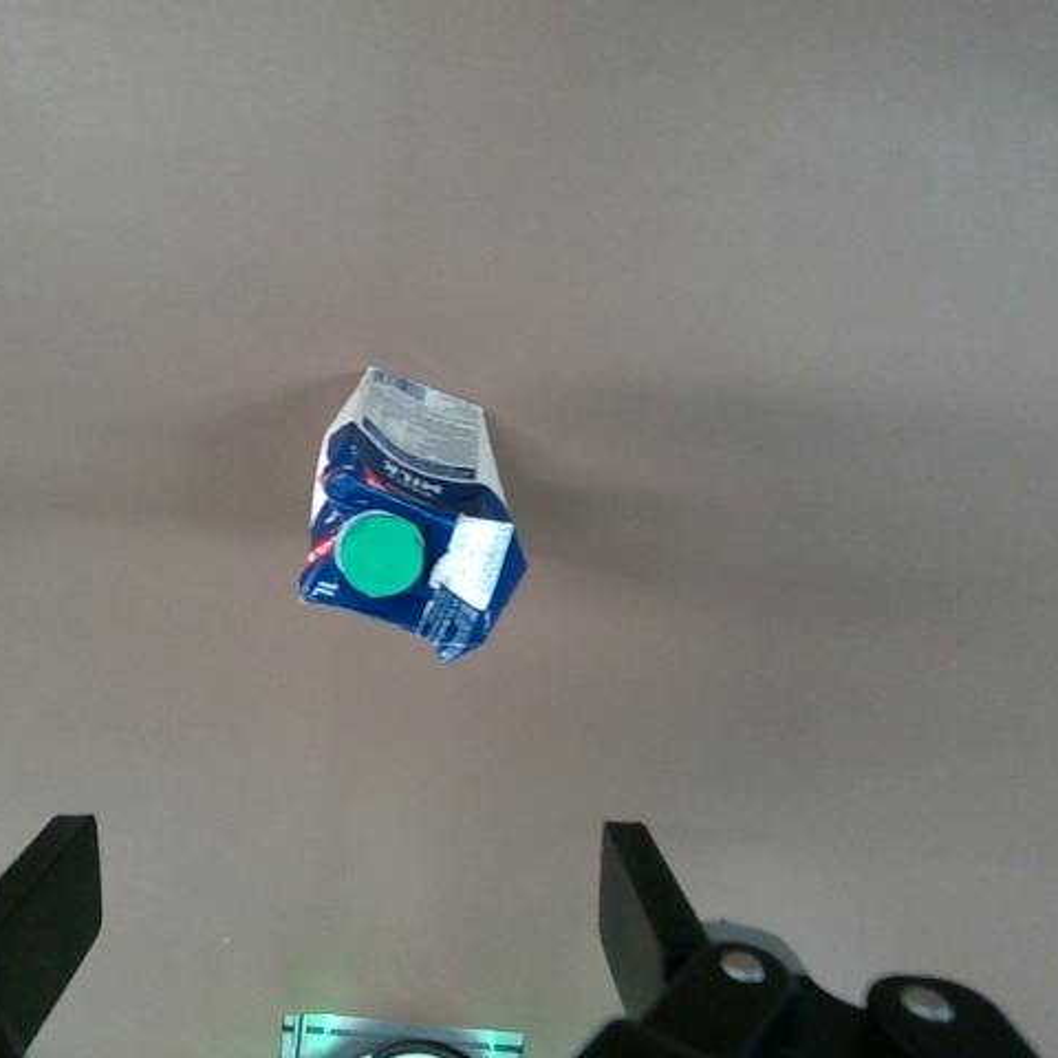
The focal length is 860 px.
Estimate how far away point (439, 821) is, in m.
0.604
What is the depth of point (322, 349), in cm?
48.7
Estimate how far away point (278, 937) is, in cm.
64.7
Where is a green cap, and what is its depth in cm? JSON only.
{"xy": [378, 545], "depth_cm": 32.4}
